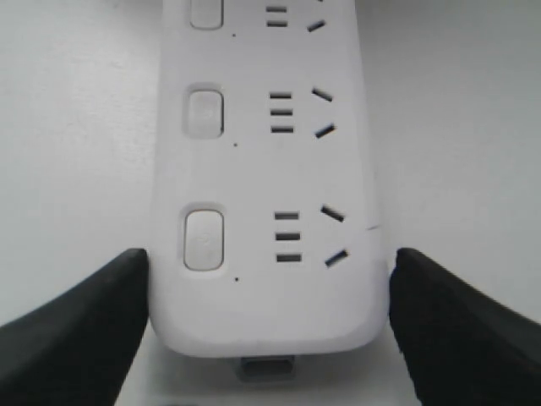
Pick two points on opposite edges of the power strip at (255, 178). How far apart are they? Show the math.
Physical size ≈ 7.1 cm
Edge pixels: (155, 178), (373, 178)
Size in pixels = 373 - 155 = 218 px
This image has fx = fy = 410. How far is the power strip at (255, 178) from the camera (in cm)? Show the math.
Depth = focal length * physical size / size in pixels = 410 * 7.1 / 218 = 13.4 cm
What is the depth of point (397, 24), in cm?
19.3
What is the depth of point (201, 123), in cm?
14.0
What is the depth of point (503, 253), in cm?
16.1
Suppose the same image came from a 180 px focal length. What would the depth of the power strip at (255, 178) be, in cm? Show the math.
Depth = focal length * physical size / size in pixels = 180 * 7.1 / 218 = 5.9 cm
